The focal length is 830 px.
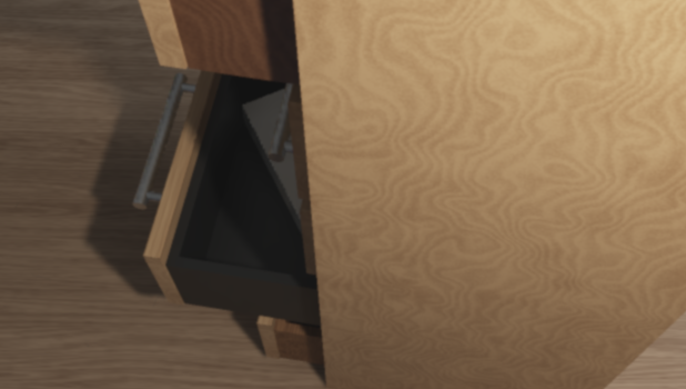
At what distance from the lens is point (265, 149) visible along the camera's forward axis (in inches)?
27.57

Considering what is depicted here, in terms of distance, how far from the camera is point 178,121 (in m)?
0.895

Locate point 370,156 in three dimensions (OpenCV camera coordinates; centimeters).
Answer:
(1.2, -1.8, 38.2)

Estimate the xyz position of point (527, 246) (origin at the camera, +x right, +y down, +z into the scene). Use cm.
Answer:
(9.7, 2.7, 43.3)

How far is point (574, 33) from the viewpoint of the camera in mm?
285

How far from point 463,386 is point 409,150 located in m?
0.361

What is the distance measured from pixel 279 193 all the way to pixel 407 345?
0.184 meters

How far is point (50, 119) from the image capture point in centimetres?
89.6

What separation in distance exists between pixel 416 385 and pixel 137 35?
514 millimetres

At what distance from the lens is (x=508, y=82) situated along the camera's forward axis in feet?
1.035

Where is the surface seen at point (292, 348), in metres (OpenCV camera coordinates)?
(-0.044, 0.135, 0.729)

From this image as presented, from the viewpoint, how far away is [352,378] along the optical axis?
714mm

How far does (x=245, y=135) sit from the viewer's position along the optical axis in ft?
2.435

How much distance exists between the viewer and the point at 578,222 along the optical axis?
40.1 centimetres

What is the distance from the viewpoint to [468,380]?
661 mm
